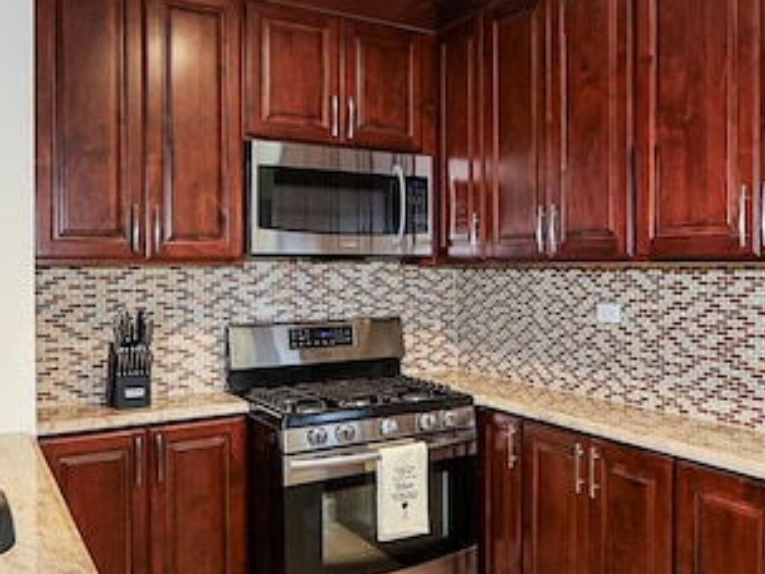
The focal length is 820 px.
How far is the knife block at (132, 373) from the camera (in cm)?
289.8
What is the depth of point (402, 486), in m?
2.91
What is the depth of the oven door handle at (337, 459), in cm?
280.7
